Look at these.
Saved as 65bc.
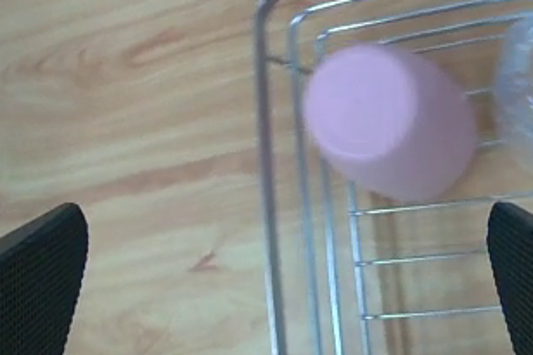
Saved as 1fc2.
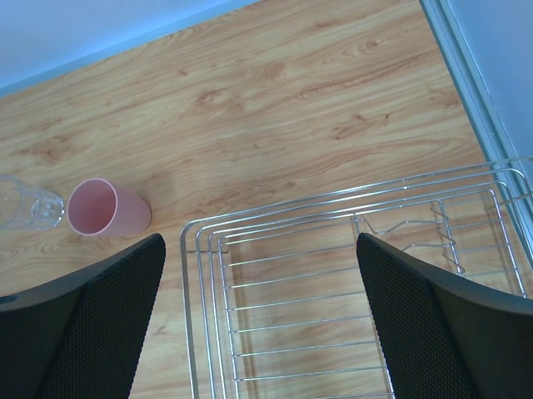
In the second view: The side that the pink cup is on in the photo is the left.
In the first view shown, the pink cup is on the right.
